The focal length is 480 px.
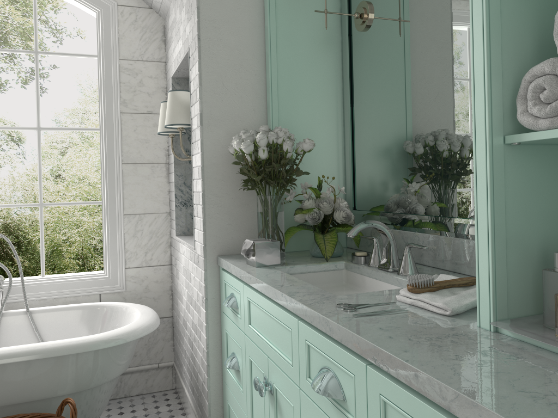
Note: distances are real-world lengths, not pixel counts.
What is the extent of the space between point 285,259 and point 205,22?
4.13 feet

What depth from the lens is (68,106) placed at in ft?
26.3

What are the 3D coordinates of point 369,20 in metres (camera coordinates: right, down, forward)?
(0.45, -0.83, 2.38)

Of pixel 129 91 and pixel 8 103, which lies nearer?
pixel 129 91

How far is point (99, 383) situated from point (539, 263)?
222cm

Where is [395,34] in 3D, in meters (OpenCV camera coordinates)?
(0.53, -0.70, 2.19)

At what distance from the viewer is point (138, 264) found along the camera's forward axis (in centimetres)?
349

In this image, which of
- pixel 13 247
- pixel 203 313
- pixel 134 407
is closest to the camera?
pixel 203 313

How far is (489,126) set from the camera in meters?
1.11

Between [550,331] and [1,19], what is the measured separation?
348 inches

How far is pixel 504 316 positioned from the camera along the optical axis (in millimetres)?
1118

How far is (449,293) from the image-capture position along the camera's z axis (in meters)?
1.39

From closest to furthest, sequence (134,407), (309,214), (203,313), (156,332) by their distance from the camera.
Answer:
1. (309,214)
2. (203,313)
3. (134,407)
4. (156,332)

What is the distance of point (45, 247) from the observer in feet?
25.9

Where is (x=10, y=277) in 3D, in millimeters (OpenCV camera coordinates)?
(-1685, 560, 3032)

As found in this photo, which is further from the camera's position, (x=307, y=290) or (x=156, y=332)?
(x=156, y=332)

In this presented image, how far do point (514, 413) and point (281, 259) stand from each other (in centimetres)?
159

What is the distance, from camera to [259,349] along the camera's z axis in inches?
73.1

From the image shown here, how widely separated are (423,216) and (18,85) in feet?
25.2

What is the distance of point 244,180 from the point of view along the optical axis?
91.6 inches

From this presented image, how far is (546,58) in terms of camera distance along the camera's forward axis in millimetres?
1171

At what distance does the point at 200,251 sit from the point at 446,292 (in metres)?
1.43

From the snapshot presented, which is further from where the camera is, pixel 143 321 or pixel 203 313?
pixel 143 321
